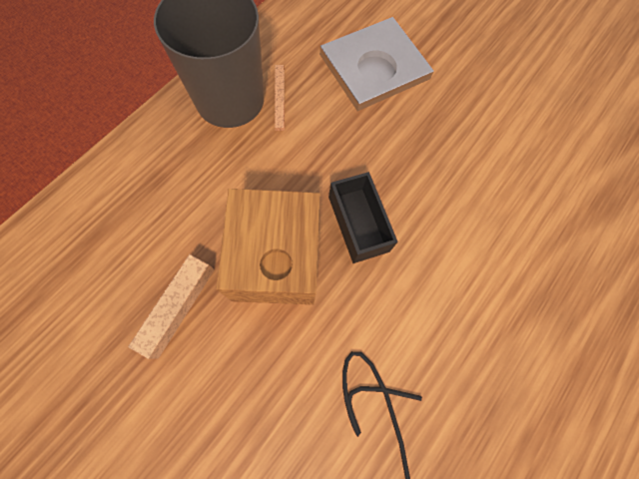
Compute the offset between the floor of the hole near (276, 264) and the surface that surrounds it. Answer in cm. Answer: About 0.9 centimeters
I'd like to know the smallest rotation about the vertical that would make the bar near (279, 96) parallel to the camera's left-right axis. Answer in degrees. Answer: About 88°
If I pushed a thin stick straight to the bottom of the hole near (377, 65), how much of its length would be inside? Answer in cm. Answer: About 1.0 centimeters
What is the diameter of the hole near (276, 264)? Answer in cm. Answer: About 2.6 centimeters
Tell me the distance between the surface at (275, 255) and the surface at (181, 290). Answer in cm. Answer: About 9.5 centimeters
